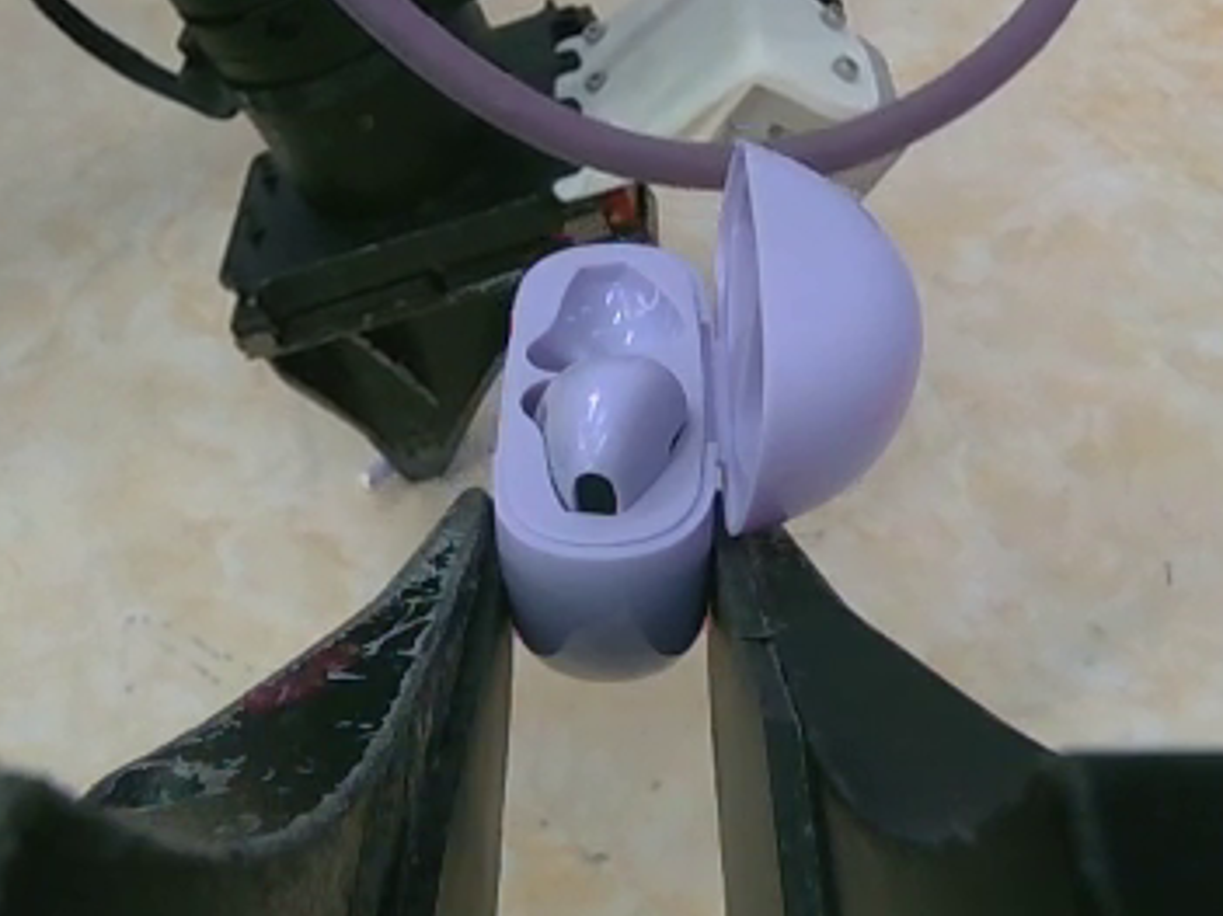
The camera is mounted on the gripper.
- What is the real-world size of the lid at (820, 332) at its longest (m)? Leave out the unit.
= 0.032
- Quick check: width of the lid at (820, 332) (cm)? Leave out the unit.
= 1.8
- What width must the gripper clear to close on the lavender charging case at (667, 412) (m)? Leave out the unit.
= 0.046
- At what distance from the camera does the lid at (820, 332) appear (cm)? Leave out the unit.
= 11.6
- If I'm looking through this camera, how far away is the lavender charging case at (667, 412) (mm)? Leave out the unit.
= 125
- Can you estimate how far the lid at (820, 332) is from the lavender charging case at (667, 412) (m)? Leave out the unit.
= 0.017
